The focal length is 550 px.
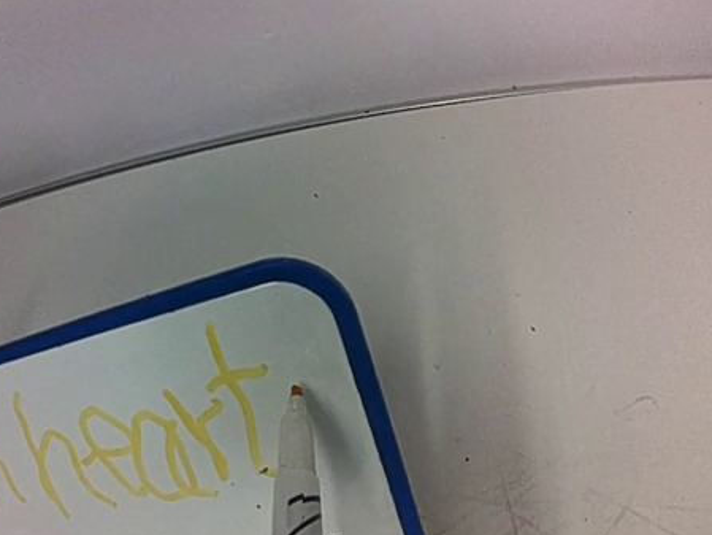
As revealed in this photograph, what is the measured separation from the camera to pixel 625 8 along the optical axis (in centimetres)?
44.3

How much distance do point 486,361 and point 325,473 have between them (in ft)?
0.63

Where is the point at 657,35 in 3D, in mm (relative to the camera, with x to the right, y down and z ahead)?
(303, -231, 459)

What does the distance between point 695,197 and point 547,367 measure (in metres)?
0.19

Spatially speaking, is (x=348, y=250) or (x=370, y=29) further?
(x=370, y=29)

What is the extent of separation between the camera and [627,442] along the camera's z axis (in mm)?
274

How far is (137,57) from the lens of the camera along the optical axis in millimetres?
504

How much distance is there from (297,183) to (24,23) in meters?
0.34

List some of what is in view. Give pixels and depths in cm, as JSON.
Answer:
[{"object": "white marker", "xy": [298, 508], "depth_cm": 9.7}]

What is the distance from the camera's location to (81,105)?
549 mm

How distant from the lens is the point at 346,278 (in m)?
0.40

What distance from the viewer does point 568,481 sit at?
0.27 metres

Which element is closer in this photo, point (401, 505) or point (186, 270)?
point (401, 505)

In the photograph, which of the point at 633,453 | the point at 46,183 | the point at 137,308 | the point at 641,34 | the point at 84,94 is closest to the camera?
the point at 137,308

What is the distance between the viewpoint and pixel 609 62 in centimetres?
49.0

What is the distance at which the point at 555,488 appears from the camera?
0.27 metres

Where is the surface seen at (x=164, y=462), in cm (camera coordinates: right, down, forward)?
(-6.1, 6.3, 16.0)

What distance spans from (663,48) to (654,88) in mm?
58
